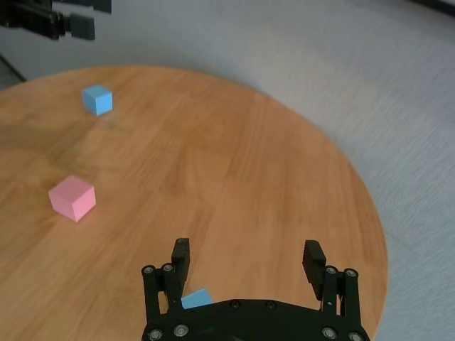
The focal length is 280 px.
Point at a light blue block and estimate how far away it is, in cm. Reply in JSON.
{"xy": [197, 298], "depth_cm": 23.9}
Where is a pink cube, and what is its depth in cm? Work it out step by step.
Position in the image: (72, 197)
Edges: (58, 212), (87, 182)
Size in the image = sqrt((87 - 58)^2 + (212 - 182)^2) = 42 px
Physical size: about 4.3 cm
Depth = focal length * physical size / size in the image = 280 * 4.3 / 42 = 28.7 cm
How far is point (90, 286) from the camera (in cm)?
25.4
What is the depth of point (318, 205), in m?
0.396
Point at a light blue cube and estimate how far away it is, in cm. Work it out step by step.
Position in the image: (97, 97)
Edges: (97, 85), (97, 115)
Size in the image = 115 - 85 = 30 px
Physical size: about 4.7 cm
Depth = focal length * physical size / size in the image = 280 * 4.7 / 30 = 43.9 cm
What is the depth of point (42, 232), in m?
0.280
